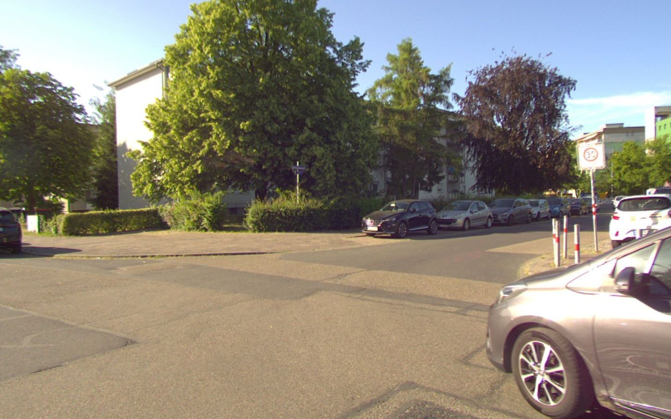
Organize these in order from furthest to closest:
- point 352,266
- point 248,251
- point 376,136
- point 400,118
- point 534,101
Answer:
point 534,101, point 400,118, point 376,136, point 248,251, point 352,266

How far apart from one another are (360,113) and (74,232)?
15.6 metres

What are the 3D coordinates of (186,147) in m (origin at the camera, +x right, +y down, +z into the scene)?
(-7.72, -3.09, 23.64)

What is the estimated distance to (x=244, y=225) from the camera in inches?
981

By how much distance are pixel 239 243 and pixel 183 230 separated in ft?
26.1

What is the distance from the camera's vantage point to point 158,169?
2633 centimetres

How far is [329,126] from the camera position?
82.3 feet

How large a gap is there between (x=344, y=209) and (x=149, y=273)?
1321 centimetres

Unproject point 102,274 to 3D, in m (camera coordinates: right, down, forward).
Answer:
(-5.07, 1.37, 10.01)

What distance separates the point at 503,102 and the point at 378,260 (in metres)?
52.4

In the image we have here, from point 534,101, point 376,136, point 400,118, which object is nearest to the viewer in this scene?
point 376,136

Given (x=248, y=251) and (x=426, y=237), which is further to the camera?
(x=426, y=237)

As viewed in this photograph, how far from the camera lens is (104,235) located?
22.2 meters

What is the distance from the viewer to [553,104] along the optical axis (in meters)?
54.1

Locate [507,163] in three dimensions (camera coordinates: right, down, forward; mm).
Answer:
(21305, -5563, 56873)

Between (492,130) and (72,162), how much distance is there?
47.2m

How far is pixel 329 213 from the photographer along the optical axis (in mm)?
21837

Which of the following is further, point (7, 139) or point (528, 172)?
point (528, 172)

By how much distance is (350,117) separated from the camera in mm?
24470

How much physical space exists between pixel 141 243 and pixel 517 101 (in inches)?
2283

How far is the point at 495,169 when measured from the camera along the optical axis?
59.4 meters

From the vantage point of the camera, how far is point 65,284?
28.1 ft

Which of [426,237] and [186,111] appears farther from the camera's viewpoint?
[186,111]
